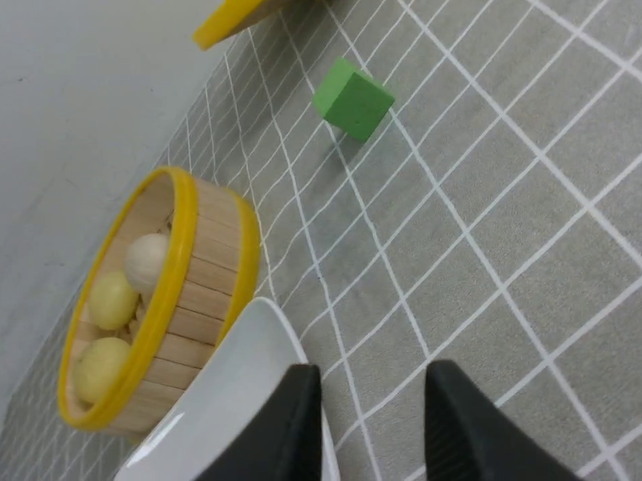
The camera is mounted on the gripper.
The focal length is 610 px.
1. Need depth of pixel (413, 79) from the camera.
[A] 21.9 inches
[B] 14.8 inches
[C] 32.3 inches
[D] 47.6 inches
B
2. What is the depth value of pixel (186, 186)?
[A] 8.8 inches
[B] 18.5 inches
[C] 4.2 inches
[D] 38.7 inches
B
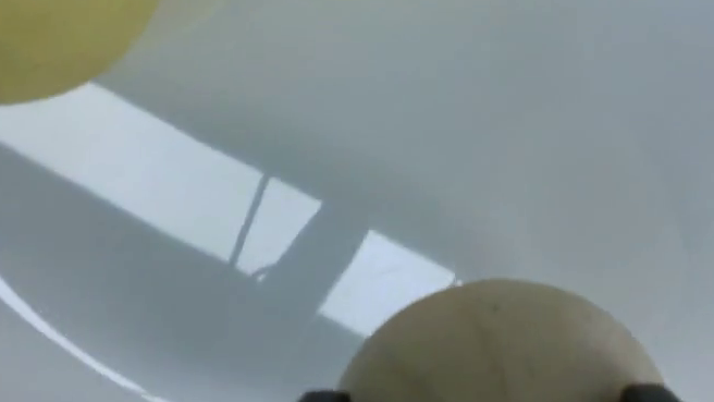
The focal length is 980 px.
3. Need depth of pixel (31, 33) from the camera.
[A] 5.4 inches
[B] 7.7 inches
A
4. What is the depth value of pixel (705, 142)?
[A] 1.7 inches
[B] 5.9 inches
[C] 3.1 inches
B
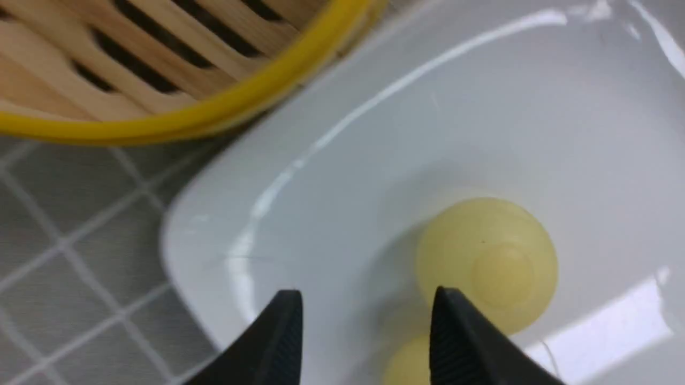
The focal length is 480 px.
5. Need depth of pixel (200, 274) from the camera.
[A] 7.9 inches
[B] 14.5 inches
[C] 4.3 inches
A
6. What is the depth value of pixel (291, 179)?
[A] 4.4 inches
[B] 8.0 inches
B
